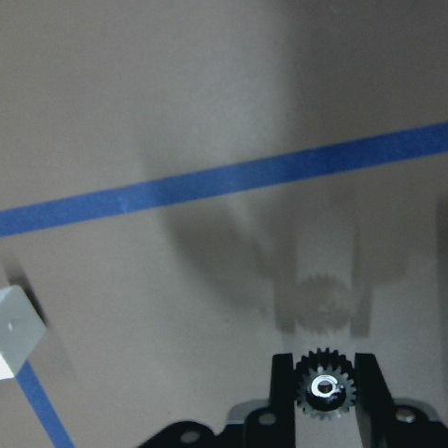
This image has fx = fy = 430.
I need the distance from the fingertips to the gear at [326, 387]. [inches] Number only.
0.4
